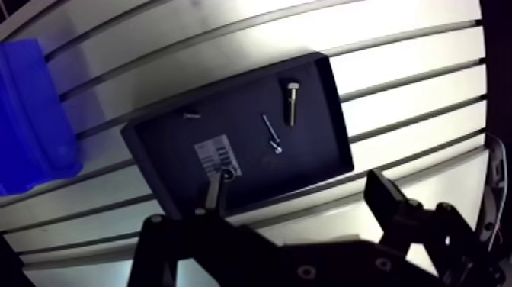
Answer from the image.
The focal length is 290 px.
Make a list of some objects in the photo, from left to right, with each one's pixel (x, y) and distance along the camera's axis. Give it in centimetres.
- blue plastic bin: [38, 143], 23.2 cm
- black tray: [275, 160], 31.2 cm
- metal bolt: [293, 87], 26.5 cm

